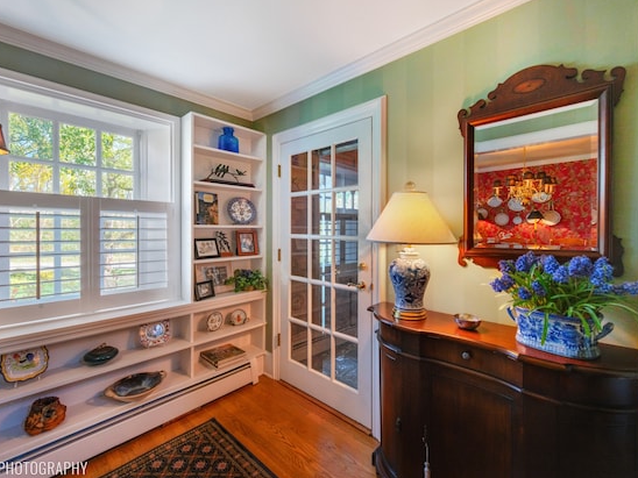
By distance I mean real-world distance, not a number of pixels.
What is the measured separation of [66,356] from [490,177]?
2623 mm

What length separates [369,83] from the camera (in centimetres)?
189

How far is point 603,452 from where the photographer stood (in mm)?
975

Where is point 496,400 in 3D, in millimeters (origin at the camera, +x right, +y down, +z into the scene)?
(704, 641, 1163)

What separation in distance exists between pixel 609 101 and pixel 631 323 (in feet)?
2.85

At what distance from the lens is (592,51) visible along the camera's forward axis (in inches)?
47.0

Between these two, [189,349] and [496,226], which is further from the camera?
[189,349]

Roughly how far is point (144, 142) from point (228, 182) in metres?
0.68

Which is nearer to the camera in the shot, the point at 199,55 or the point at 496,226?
the point at 496,226

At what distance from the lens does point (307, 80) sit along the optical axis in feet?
7.00

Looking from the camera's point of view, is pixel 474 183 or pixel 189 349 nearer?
pixel 474 183

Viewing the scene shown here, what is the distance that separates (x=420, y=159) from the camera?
5.52 feet

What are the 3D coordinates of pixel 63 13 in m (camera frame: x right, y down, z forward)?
(-1.29, -1.14, 1.45)

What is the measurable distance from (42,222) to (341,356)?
6.72 ft

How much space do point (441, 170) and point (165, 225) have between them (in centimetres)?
197

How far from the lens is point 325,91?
2131 mm

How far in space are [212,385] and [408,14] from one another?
2.68m

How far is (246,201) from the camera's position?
8.53ft

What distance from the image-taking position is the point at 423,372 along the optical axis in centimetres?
134

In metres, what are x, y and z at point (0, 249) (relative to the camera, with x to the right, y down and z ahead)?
(-1.75, 0.06, 1.59)

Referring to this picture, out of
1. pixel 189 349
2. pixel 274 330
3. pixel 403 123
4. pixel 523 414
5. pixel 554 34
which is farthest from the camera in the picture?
pixel 274 330

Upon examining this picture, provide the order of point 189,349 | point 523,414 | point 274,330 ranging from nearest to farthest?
point 523,414, point 189,349, point 274,330

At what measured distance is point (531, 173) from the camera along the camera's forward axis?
1329mm
